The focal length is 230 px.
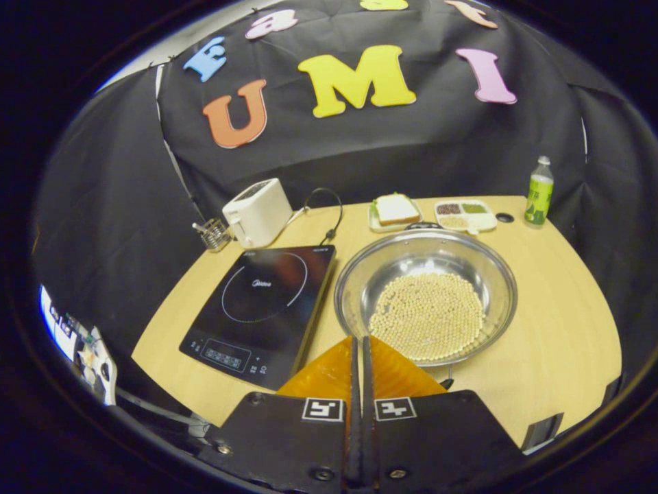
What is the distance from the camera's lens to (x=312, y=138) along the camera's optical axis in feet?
2.33

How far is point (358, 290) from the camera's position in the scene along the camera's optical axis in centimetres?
36.0

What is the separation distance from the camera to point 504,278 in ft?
0.85

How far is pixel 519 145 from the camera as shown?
1.602 ft

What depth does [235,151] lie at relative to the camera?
0.75 metres

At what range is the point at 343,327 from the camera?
0.27 m

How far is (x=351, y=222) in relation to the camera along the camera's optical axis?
645 mm

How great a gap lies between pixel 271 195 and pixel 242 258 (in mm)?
254

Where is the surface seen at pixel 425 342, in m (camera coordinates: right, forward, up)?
(0.133, 0.265, -0.153)

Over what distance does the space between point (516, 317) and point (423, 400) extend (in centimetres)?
32.5

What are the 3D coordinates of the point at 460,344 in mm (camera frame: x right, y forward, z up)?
(179, 239, -154)

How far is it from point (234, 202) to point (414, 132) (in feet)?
2.06

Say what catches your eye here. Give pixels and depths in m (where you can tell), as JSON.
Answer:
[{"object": "tabletop", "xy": [568, 302]}, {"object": "pot", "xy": [426, 296], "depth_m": 0.338}]

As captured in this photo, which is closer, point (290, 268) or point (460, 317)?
point (460, 317)

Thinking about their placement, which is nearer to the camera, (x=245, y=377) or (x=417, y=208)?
(x=245, y=377)

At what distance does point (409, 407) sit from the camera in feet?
0.18

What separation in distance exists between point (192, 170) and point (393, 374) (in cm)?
109.0

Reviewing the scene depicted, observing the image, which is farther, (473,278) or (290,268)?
(290,268)
